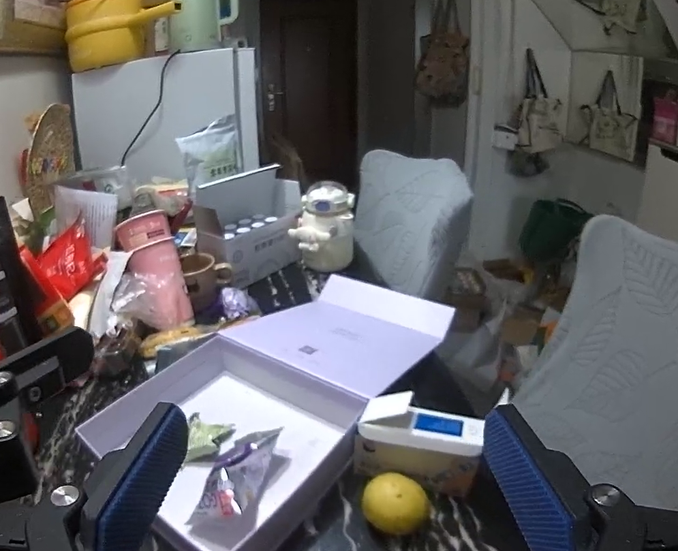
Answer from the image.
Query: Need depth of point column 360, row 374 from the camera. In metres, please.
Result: 0.449 meters.
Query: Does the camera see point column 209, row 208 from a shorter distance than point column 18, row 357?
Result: No.
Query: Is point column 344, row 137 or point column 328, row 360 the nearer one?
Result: Point column 328, row 360.
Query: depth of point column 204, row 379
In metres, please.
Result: 0.497 meters.
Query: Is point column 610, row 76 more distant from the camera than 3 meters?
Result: No.
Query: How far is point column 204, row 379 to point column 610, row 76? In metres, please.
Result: 2.571 meters.
